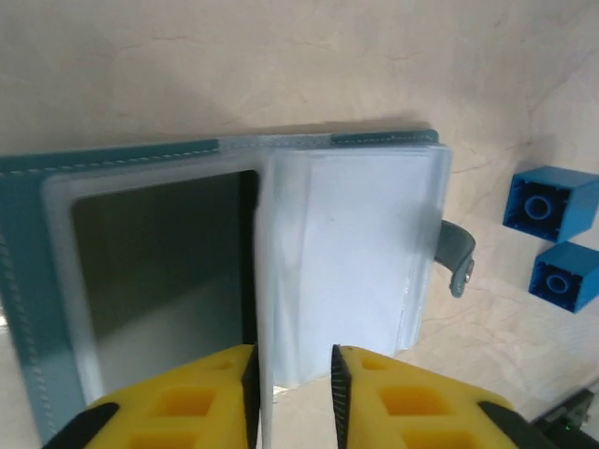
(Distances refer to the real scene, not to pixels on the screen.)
How far apart, point to point, are pixel <65, 192> and pixel <444, 56>? Use a full sentence. Answer: Pixel <444, 56> lies at a distance from pixel <65, 192> of about 14.5 cm.
Estimate depth: pixel <325, 22>. Use a full sentence. Answer: Along the camera's viewing axis, pixel <325, 22> is 11.7 cm out.
Estimate the true distance between pixel <581, 174> and pixel <43, 344>. Use a full sentence. Answer: The distance from pixel <581, 174> to pixel <43, 344> is 25.8 cm.
When you look at this picture and think about how far things are from the camera, which would you say is nearer, pixel <43, 344> or pixel <581, 174>? Use a full sentence. Answer: Looking at pixel <43, 344> and pixel <581, 174>, what sits nearer the lens is pixel <43, 344>.
Compute the depth of pixel <144, 344> in camera coordinates. Use a full sentence. Answer: Pixel <144, 344> lies at roughly 11.9 cm from the camera.
